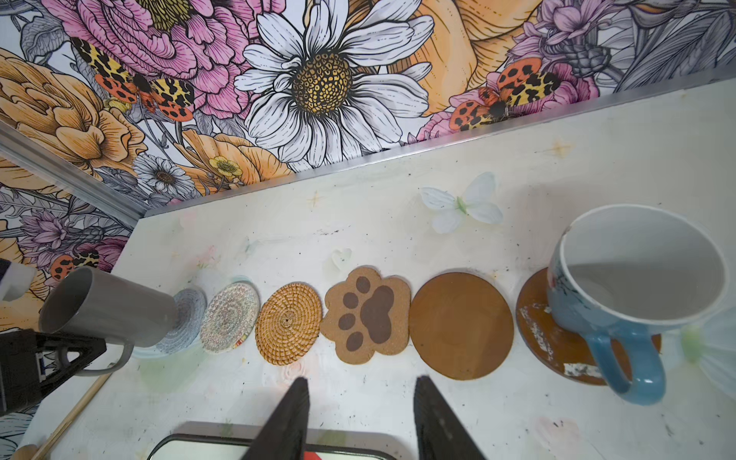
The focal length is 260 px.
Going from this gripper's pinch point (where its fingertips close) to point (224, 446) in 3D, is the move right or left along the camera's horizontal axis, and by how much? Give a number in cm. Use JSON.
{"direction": "left", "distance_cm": 16.2}

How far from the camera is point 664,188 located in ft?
0.94

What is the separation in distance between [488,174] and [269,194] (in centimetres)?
40.5

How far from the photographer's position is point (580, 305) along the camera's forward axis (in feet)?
0.59

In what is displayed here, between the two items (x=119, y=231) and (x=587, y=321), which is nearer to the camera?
(x=587, y=321)

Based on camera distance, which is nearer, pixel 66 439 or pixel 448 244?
pixel 448 244

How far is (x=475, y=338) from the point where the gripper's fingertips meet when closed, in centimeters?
22.2

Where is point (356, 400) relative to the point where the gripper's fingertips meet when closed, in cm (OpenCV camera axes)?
(-0.4, 11.7, 20.2)

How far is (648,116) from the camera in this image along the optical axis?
0.33 m

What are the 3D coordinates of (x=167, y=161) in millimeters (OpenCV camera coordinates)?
(-416, -167, 556)

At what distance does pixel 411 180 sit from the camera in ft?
1.36

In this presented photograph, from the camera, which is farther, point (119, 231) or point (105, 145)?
point (119, 231)

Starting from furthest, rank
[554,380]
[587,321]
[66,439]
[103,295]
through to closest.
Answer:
[66,439], [103,295], [554,380], [587,321]

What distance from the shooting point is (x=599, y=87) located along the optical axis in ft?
1.25

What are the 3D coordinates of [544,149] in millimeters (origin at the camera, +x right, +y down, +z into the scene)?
(257, -123, 359)

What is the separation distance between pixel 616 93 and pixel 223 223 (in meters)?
0.70

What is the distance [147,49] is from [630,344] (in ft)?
2.01

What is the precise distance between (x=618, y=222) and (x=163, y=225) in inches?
30.77

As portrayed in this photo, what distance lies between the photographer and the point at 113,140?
51.8cm

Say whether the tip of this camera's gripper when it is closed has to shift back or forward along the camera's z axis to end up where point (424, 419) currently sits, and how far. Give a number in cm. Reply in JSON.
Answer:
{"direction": "back", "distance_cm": 1.9}

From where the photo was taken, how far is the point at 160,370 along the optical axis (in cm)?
41.7

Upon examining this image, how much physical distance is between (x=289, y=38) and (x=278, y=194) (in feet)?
0.81

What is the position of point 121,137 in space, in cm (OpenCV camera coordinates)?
(-47.0, -19.8, 50.9)

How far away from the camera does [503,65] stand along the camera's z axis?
1.185ft

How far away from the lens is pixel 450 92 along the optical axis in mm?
395

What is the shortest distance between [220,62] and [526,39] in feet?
1.38

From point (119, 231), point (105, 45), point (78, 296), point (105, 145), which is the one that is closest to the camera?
point (78, 296)
